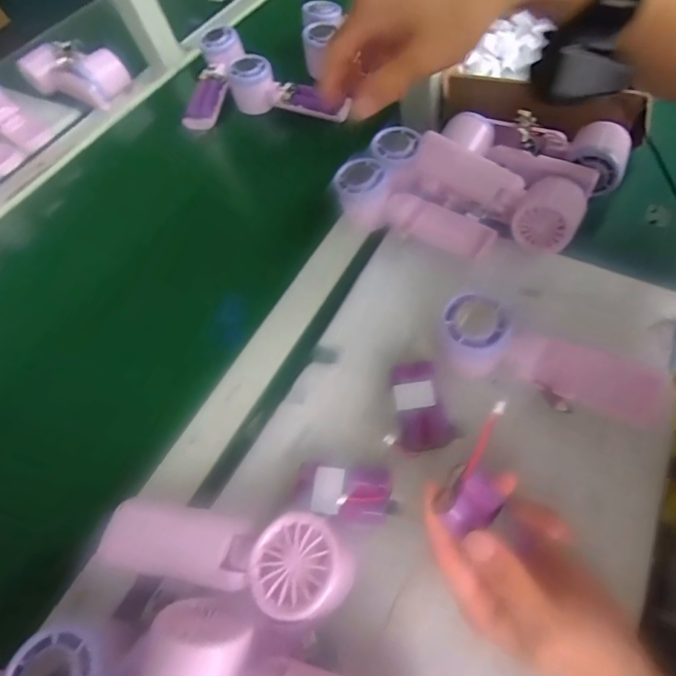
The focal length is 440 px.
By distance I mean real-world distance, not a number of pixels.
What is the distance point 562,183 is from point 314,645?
1.312 feet

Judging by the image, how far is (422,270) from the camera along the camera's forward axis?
0.396 meters

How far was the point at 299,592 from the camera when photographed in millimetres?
266

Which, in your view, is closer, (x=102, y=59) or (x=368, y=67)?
(x=368, y=67)

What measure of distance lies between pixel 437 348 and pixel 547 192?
0.574ft

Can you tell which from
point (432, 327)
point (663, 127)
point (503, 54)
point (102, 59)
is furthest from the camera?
point (102, 59)

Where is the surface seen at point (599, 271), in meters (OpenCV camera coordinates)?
(0.239, -0.061, 0.373)

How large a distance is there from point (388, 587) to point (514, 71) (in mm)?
551

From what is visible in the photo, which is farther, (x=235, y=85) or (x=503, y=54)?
(x=235, y=85)

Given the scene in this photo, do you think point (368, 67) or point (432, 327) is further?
point (432, 327)

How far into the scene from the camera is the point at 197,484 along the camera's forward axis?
1.156 ft

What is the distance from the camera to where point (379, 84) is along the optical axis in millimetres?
264

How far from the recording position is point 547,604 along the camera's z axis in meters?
0.219

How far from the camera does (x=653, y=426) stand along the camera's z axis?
0.996 ft

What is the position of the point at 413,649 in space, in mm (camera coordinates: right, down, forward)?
(49, 192, 289)

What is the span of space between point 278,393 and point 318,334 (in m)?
0.061

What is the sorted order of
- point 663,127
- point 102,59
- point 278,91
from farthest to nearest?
point 102,59
point 278,91
point 663,127

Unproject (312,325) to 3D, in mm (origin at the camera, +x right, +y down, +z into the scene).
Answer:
(-20, -13, 405)

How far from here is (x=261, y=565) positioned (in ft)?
0.906

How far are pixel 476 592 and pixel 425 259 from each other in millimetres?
263

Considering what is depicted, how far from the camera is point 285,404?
0.378 m

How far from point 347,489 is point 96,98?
631 millimetres

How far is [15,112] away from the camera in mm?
621
